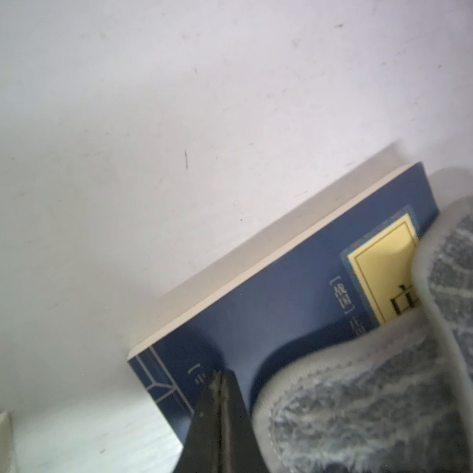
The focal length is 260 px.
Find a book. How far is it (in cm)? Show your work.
Pixel: (324, 288)
Edge pixels: (150, 395), (436, 215)
Apparent size = sqrt((436 - 150)**2 + (395 - 215)**2) = 338 px
Physical size ~ 12.5 cm
Depth = focal length * physical size / apparent size = 260 * 12.5 / 338 = 9.6 cm
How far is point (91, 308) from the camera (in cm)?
9.0
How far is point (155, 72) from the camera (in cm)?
8.6
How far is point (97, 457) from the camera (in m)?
0.096
